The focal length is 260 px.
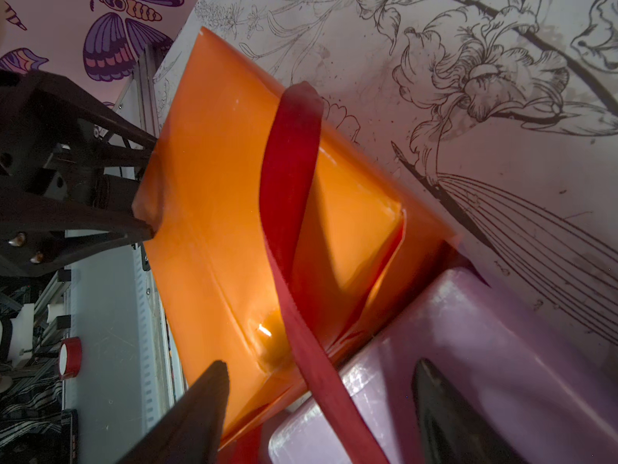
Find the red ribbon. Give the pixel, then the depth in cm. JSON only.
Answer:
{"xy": [287, 180], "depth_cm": 10.0}

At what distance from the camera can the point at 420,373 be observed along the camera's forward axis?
0.292ft

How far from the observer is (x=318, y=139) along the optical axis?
101 millimetres

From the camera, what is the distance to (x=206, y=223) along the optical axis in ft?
0.46

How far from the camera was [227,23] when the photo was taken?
353mm

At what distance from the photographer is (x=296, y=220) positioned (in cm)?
10.1

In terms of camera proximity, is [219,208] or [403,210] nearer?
[403,210]

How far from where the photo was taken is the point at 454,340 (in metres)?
0.09

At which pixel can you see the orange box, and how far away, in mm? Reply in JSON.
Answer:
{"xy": [214, 241], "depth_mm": 133}

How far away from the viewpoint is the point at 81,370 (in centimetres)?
58.8

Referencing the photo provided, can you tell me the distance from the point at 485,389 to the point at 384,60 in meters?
0.21

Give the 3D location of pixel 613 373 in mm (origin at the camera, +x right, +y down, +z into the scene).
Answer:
(144, 62, 118)

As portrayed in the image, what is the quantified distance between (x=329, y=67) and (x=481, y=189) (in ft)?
0.55

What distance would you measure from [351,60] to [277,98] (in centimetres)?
14.5

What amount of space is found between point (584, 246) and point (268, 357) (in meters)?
0.16

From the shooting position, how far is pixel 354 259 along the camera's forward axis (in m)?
0.09

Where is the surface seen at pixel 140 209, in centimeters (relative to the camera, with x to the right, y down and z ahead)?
(-12.2, -1.5, 19.4)

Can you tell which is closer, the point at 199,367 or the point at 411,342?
the point at 411,342

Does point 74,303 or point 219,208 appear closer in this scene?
point 219,208
